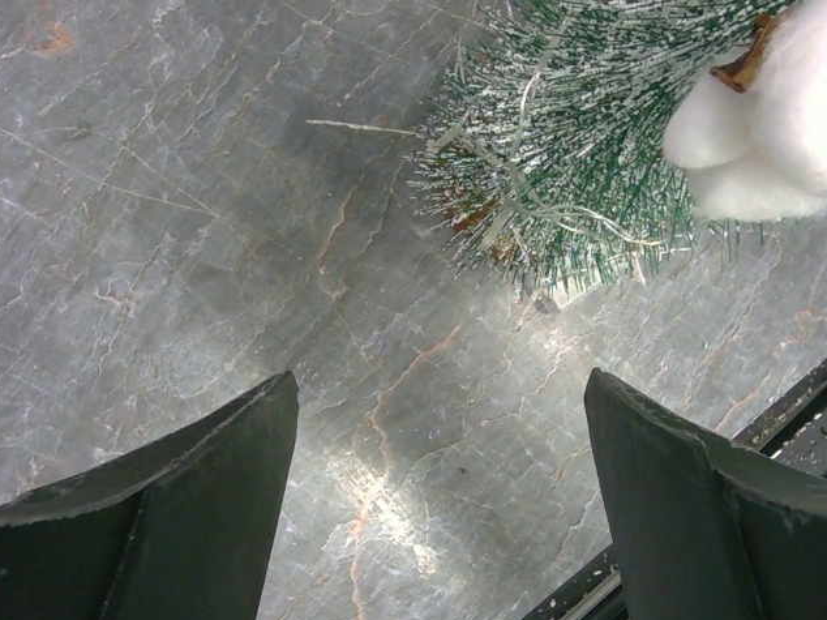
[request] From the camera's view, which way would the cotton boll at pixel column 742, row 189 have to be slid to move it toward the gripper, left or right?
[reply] Left.
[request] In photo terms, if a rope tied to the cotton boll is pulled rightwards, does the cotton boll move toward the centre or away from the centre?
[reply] Away from the centre.
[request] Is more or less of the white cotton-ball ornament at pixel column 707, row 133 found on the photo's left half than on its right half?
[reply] Less.
